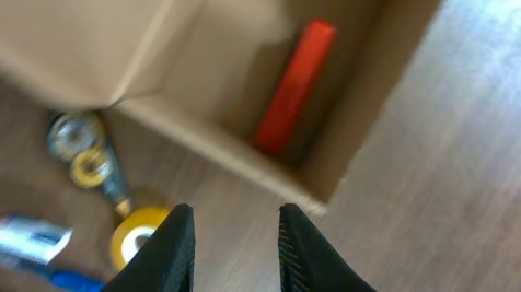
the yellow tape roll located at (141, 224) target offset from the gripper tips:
3.0 inches left; 5.6 inches down; 5.4 inches forward
